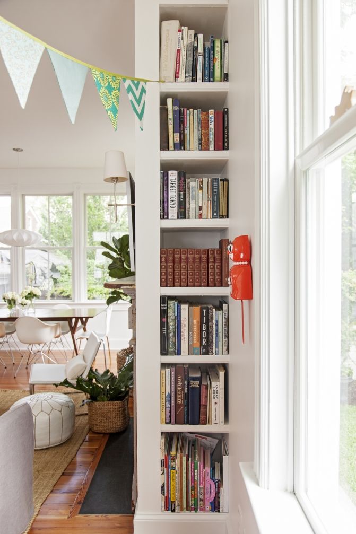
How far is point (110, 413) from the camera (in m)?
3.10
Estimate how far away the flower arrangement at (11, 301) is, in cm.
505.5
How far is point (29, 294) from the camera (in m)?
5.05
